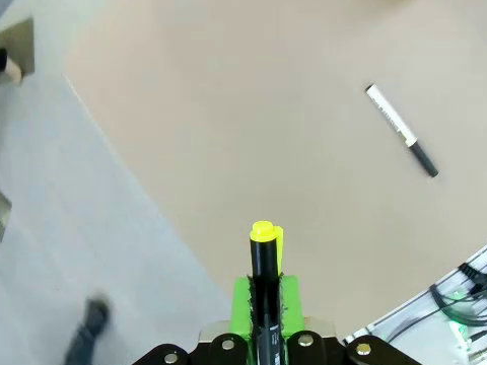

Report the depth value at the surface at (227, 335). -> Approximately 0.108 m.
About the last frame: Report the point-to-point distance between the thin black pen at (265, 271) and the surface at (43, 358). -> They're about 2.340 m apart.
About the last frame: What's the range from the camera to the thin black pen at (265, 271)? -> Maybe 0.136 m.
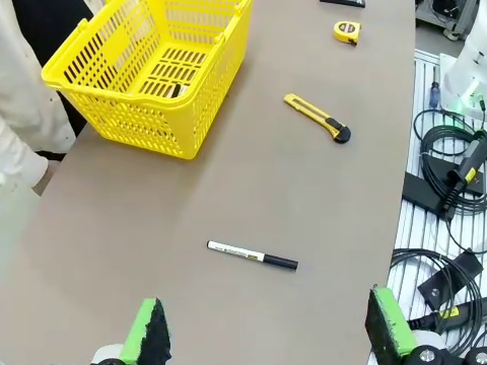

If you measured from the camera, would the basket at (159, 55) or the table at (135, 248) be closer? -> the table
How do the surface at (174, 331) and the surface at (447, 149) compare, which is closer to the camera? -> The surface at (174, 331) sits closer.
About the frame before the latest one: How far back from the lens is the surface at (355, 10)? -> Maybe 0.403 m.
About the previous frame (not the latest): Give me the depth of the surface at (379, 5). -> 0.395 m.
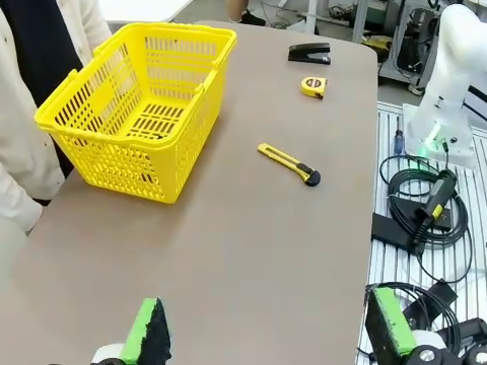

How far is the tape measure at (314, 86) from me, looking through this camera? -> Looks like 0.861 m.
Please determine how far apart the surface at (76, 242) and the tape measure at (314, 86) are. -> Looks like 0.632 m.
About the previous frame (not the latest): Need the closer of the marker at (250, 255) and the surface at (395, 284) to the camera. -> The marker at (250, 255), by the look of it.
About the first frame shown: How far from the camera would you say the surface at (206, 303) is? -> Around 1.518 m.
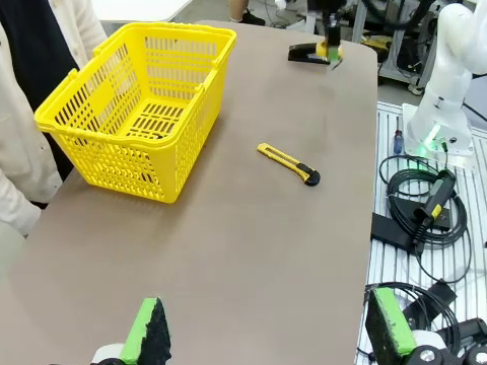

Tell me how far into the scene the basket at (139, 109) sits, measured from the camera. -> 0.812 m from the camera.
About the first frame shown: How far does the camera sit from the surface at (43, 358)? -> Roughly 1.830 m from the viewpoint.
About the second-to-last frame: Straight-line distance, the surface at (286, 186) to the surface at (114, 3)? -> Roughly 1.143 m.
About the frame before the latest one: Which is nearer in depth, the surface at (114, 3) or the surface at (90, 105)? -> I'd say the surface at (90, 105).
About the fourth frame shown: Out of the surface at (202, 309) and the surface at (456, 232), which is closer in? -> It looks like the surface at (202, 309) is nearer.
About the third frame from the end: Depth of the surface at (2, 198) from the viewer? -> The camera is 1.623 m from the surface at (2, 198).
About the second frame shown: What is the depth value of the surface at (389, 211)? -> The depth is 0.559 m.
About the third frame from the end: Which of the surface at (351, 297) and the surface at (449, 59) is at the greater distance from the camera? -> The surface at (449, 59).
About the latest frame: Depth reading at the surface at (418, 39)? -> It's roughly 2.494 m from the lens.
